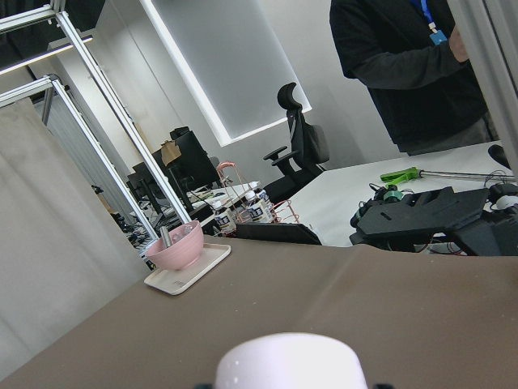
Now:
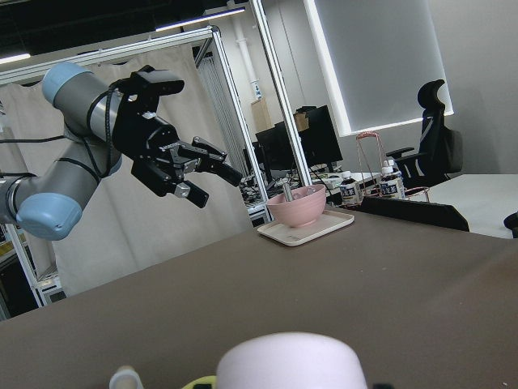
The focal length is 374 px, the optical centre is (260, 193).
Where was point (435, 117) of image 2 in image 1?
[296, 116]
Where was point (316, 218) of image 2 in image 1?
[199, 254]
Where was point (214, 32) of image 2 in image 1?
[53, 81]
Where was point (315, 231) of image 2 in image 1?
[198, 270]
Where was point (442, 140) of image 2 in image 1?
[307, 136]
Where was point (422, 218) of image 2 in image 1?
[284, 237]
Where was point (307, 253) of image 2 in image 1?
[190, 299]
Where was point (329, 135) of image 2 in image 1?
[201, 158]
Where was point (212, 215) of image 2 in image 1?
[101, 270]
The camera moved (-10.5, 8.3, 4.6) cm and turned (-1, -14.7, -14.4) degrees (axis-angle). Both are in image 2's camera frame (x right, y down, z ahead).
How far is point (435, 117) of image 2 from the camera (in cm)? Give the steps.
In image 1: (296, 116)
Lens distortion: small
Without the rotation = (296, 116) rotated by (1, 14.7, 14.4) degrees = (418, 129)
Parallax in x = 418 - 435 = -17 px
Pixels from centre = 418 - 260 = 158 px
Depth = (focal length * move right - pixels from centre * move ahead) / parallax = (374 * (-10.5) - 158 * 4.6) / (-17) = (-3927 - 726.8) / (-17) = -4653.8 / (-17) = 273.8 cm
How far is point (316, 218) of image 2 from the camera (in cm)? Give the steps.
In image 1: (199, 254)
Lens distortion: small
Without the rotation = (199, 254) rotated by (1, 14.7, 14.4) degrees = (282, 242)
Parallax in x = 282 - 316 = -34 px
Pixels from centre = 282 - 260 = 22 px
Depth = (focal length * move right - pixels from centre * move ahead) / parallax = (374 * (-10.5) - 22 * 4.6) / (-34) = (-3927 - 101.2) / (-34) = -4028.2 / (-34) = 118.5 cm
